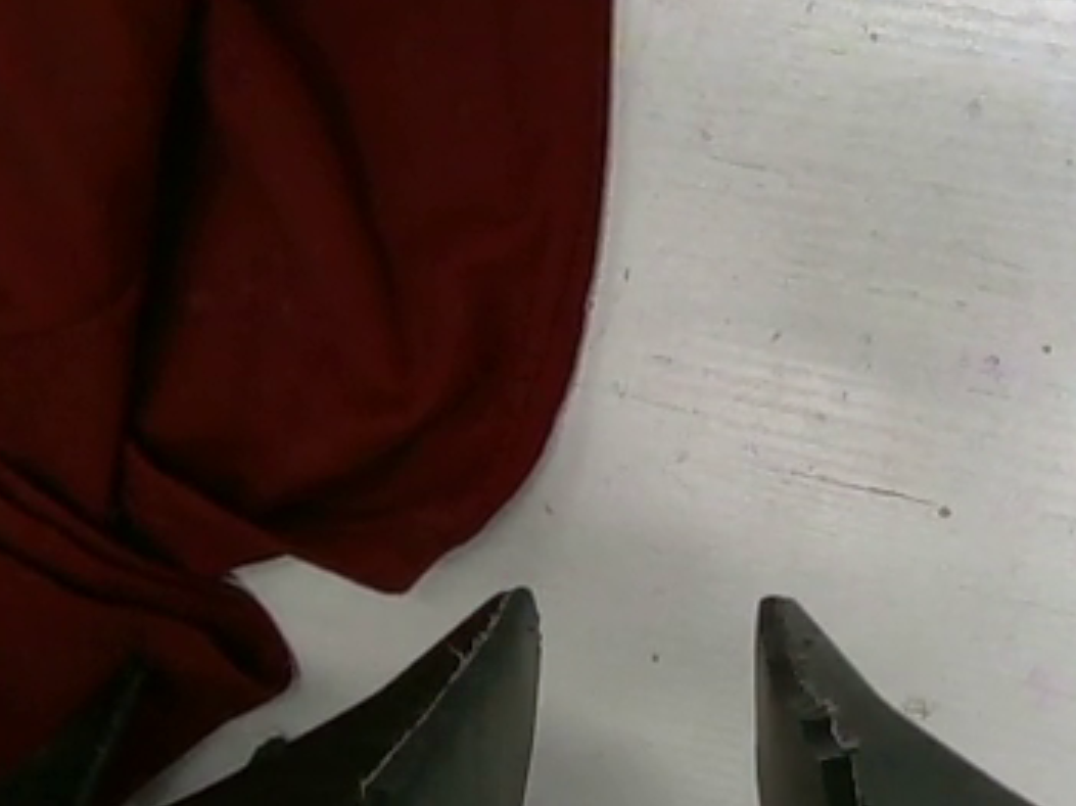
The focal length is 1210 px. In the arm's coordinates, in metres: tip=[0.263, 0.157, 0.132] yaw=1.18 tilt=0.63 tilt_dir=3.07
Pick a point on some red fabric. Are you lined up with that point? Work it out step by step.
Red fabric: pixel (157, 78)
Spot straight below the gripper: (791, 415)
Offset right in the image ≈ -0.115 m
Offset up in the image ≈ 0.068 m
Image right, in the arm's axes = (cos(yaw), sin(yaw)) = (cos(1.18), sin(1.18)) = (0.381, 0.925)
Image up, in the arm's axes = (-sin(yaw), cos(yaw)) = (-0.925, 0.381)
Move = offset right × image right + offset up × image up = -0.115 × (0.381, 0.925) + 0.068 × (-0.925, 0.381) = (-0.107, -0.080) m
New position = tip + move = (0.263, 0.157) + (-0.107, -0.080) = (0.156, 0.077) m
Distance to move = √((-0.107)² + (-0.080)²) = 0.134 m
Lined up (within 0.02 m)? 0.134 ≥ 0.02, so no
